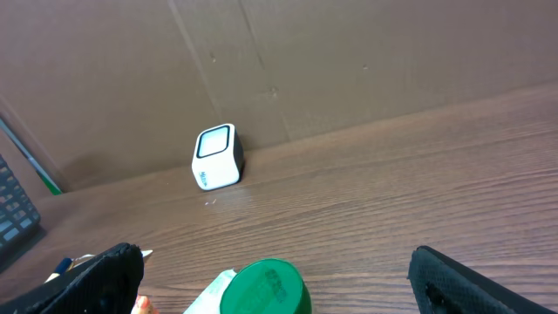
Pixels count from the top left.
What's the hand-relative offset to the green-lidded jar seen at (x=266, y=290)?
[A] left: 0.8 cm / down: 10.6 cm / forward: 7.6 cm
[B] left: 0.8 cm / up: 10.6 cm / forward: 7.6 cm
[A]
